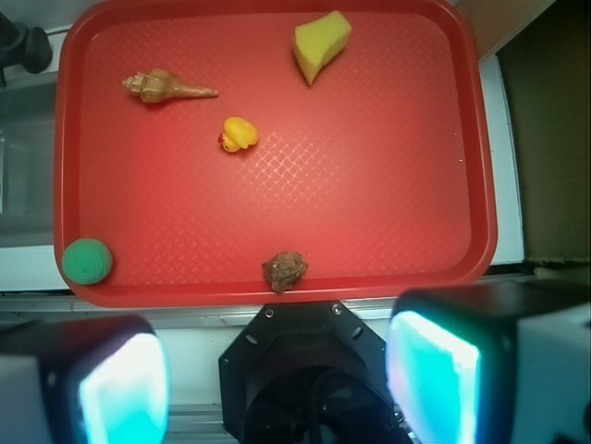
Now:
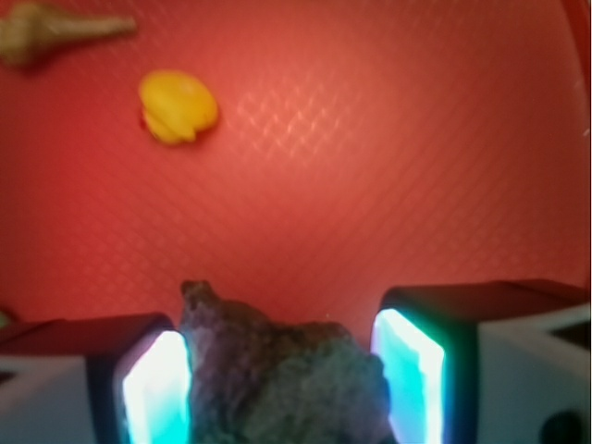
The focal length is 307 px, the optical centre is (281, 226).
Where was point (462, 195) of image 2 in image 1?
[384, 191]
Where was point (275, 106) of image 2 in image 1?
[286, 139]
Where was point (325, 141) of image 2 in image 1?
[311, 159]
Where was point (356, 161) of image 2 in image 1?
[327, 170]
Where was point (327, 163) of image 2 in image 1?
[312, 170]
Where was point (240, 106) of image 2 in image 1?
[268, 138]
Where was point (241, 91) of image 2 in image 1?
[270, 130]
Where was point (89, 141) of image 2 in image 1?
[183, 149]
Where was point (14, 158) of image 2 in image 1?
[133, 153]
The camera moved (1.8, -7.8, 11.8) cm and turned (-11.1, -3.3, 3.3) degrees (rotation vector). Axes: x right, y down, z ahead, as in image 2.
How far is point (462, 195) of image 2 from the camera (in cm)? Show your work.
Same point in image 1: (384, 191)
Lens distortion: too large to triangulate
Depth: about 15.1 cm
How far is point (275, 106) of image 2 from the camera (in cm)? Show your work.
Same point in image 1: (286, 139)
Lens distortion: small
Without the rotation = (286, 139) rotated by (11.1, 3.3, -3.3) degrees = (298, 69)
Shift in y = 69 - 106 = -37 px
Pixels from centre = 69 - 226 = -157 px
Depth = (focal length * move down - pixels from centre * move ahead) / shift = (307 * (-7.8) - (-157) * 11.8) / (-37) = (-2394.6 - (-1852.6)) / (-37) = -542 / (-37) = 14.6 cm
